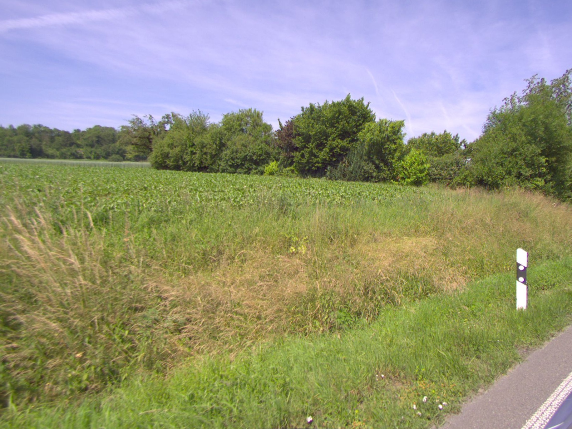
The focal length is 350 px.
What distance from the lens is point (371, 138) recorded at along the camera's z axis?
2667 cm

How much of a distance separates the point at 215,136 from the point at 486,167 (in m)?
24.9

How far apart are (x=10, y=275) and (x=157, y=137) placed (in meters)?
44.9

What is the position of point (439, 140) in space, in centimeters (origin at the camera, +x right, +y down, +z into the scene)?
(1737, -801, 3925)

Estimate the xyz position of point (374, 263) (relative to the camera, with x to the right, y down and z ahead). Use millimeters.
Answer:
(1674, 892, 6680)

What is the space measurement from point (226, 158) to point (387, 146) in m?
16.4

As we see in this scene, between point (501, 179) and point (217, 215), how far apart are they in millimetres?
21637

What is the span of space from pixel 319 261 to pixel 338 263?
670 millimetres

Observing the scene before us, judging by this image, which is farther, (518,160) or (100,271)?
(518,160)

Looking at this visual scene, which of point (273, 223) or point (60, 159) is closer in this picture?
point (273, 223)

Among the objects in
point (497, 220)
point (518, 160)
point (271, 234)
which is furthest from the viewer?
point (518, 160)

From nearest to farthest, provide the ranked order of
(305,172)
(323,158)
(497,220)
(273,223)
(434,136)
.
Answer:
(273,223), (497,220), (323,158), (305,172), (434,136)

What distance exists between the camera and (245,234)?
6.82 metres

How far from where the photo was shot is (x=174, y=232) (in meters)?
6.26

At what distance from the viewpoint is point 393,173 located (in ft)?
87.6

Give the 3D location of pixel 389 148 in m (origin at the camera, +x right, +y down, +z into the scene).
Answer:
(7.70, -4.66, 25.89)

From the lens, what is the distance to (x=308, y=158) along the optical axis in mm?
31008

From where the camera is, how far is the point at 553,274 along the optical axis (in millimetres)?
7544

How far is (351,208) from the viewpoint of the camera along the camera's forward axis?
10224 mm

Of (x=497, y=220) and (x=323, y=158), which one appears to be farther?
(x=323, y=158)

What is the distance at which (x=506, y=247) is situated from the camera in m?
9.29

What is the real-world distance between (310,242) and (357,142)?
24894mm

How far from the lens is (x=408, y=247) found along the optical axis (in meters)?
8.00
